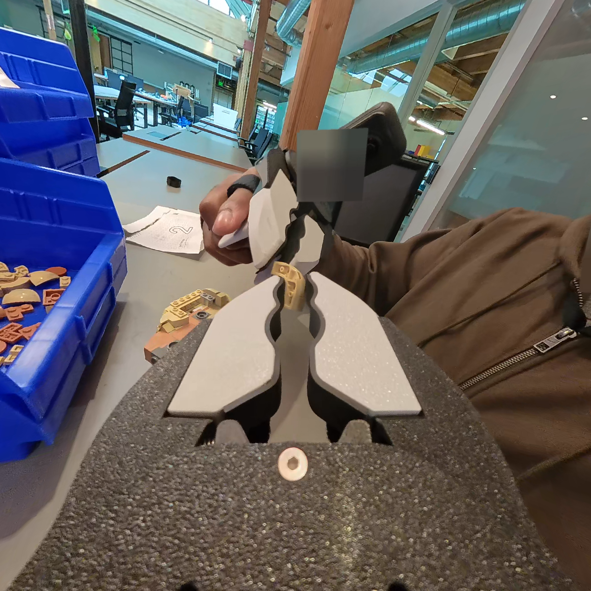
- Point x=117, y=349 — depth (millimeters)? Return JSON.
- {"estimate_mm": 242}
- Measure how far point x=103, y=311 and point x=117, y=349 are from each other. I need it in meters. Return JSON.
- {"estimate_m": 0.043}
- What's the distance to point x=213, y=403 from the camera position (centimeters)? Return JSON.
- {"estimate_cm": 6.5}
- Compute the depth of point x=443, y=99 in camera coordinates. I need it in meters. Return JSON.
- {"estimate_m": 4.517}
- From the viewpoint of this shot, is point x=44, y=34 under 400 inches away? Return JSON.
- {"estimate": true}
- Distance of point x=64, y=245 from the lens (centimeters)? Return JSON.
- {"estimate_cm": 25.8}
